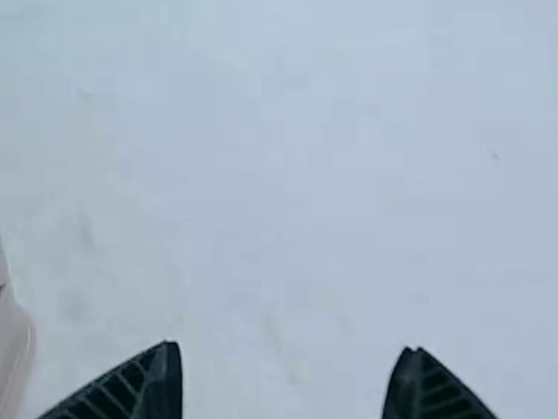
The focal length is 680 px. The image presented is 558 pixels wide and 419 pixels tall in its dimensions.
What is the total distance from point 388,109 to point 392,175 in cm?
4.1

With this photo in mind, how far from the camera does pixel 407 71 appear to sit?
34.8 centimetres

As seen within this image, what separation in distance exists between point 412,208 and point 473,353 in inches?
2.63

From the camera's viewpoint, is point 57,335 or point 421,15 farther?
point 421,15

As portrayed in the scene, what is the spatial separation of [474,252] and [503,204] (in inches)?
1.22

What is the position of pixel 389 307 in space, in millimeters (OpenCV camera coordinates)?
(41, 37, 259)

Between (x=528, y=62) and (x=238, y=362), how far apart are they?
0.23 m

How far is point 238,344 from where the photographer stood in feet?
0.78

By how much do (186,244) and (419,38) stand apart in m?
0.18

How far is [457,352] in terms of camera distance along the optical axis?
253 millimetres

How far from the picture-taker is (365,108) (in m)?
0.33

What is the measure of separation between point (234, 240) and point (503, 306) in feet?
0.35

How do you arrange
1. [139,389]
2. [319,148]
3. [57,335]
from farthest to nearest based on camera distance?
[319,148], [57,335], [139,389]

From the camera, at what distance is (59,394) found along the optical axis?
0.706 feet

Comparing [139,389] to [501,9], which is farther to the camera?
[501,9]

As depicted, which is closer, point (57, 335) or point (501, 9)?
point (57, 335)

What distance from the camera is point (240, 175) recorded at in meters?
0.29

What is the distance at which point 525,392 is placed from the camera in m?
0.25

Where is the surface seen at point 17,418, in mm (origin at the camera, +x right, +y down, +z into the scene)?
(-84, 67, 208)

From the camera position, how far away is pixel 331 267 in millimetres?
265

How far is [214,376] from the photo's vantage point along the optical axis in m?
0.23

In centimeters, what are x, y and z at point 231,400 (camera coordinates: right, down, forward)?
(-1.6, 6.4, 22.4)

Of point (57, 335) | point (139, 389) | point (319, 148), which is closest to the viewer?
point (139, 389)
